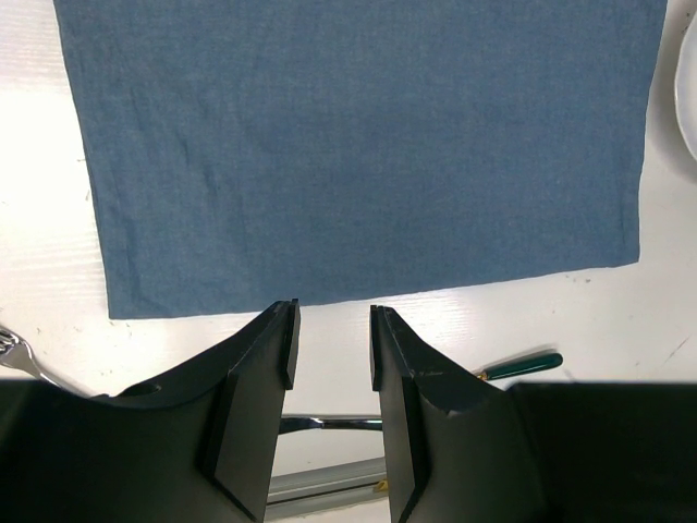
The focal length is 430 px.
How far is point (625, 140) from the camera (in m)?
0.392
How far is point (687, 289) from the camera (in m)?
0.464
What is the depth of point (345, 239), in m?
0.354
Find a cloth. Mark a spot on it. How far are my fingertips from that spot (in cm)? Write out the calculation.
Where the fingertips would meet: at (331, 313), depth ≈ 14.9 cm
Cloth: at (316, 151), depth ≈ 33.1 cm
Ahead = object depth - fingertip depth = 33.1 - 14.9 = 18.2 cm
Right of the fingertips ≈ -1.9 cm
Down from the fingertips ≈ -10.4 cm
Total distance = √(ahead² + right² + down²) = √(18.2² + (-1.9)² + (-10.4)²) = 21.0 cm
